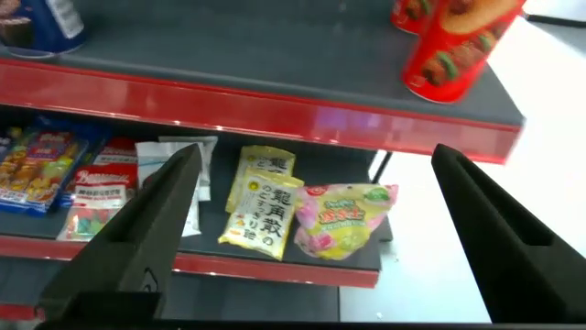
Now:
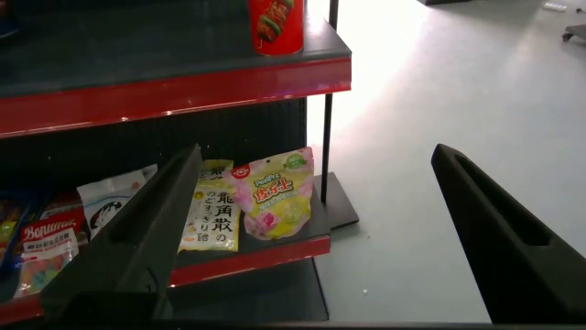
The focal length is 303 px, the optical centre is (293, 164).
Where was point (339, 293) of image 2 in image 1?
[351, 307]
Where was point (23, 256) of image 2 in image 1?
[73, 198]
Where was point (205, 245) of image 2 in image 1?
[250, 243]
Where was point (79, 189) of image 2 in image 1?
[137, 145]
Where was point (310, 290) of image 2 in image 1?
[329, 300]
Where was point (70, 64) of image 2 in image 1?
[185, 42]
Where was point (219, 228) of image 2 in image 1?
[268, 230]
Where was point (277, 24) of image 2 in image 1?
[457, 67]
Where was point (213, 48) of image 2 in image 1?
[354, 65]
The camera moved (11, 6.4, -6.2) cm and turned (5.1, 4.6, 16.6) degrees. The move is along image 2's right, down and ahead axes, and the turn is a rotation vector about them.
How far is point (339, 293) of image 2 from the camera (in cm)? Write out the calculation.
Same point in image 1: (351, 307)
Lens distortion: small
Corrected for the turn = (351, 307) rotated by (-5.1, -4.6, -16.6) degrees = (372, 318)
Parallax in x = 372 - 339 = 33 px
Pixels from centre = 372 - 293 = 79 px
Depth = (focal length × move right - pixels from centre × move ahead) / parallax = (303 × 11 - 79 × (-6.2)) / 33 = (3333 - (-489.8)) / 33 = 3822.8 / 33 = 115.8 cm
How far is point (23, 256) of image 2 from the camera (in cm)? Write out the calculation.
Same point in image 1: (73, 198)
Lens distortion: small
Corrected for the turn = (73, 198) rotated by (-5.1, -4.6, -16.6) degrees = (53, 300)
Parallax in y = 300 - 256 = 44 px
Pixels from centre = 300 - 164 = 136 px
Depth = (focal length × move down - pixels from centre × move ahead) / parallax = (303 × 6.4 - 136 × (-6.2)) / 44 = (1939.2 - (-843.2)) / 44 = 2782.4 / 44 = 63.2 cm
